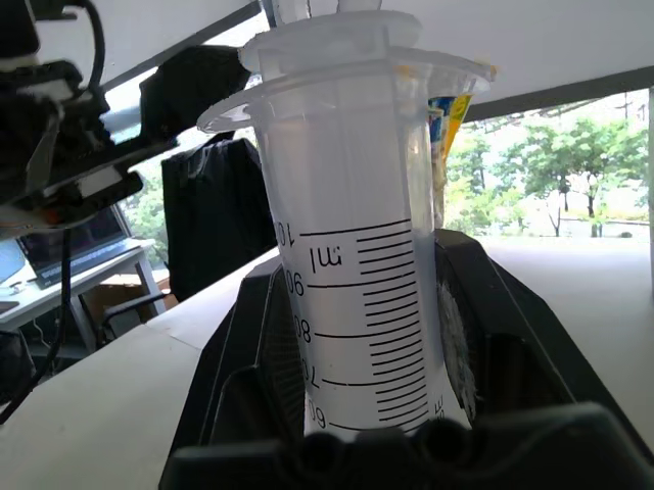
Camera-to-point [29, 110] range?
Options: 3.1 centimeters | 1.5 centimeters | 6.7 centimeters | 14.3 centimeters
14.3 centimeters

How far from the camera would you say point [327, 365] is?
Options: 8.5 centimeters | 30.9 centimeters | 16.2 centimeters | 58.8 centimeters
8.5 centimeters

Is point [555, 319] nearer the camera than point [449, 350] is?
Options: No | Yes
Yes

